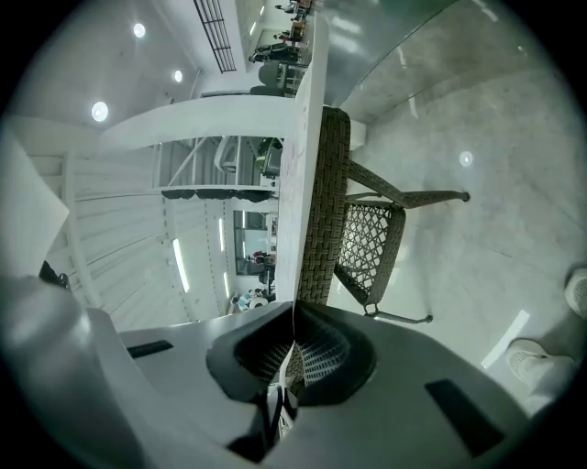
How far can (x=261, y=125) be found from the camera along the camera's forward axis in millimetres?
873

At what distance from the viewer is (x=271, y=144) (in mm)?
1004

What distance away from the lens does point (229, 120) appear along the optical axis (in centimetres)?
79.8

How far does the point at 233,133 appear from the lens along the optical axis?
0.889 metres

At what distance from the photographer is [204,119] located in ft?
2.436

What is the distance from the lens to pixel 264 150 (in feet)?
3.558

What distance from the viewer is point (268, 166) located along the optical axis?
1.044 meters

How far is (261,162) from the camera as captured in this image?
1.108 m

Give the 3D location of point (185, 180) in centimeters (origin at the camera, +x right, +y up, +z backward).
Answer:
(-105.4, 52.4, -110.4)

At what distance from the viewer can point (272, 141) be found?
3.267 ft
